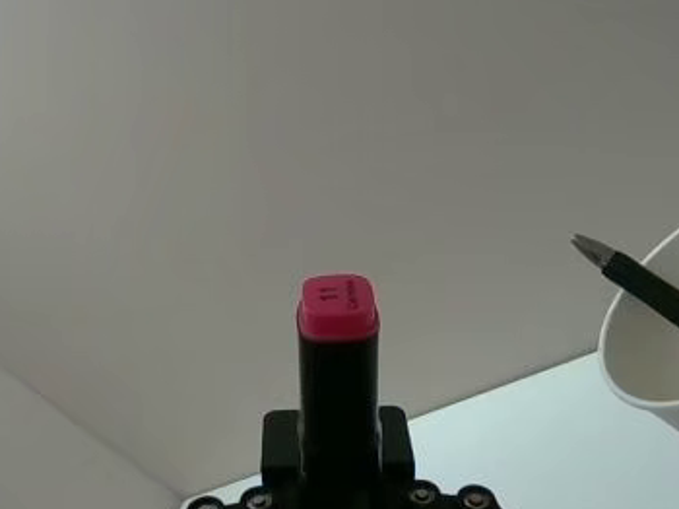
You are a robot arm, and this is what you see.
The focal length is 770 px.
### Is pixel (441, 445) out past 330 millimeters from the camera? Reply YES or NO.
YES

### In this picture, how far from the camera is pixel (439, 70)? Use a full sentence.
The depth of pixel (439, 70) is 392 millimeters.

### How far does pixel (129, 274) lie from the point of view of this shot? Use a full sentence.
The depth of pixel (129, 274) is 644 millimeters.

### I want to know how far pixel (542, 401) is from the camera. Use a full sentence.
In camera coordinates, pixel (542, 401) has a depth of 501 millimeters.

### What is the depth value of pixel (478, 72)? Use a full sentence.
The depth of pixel (478, 72) is 385 millimeters.

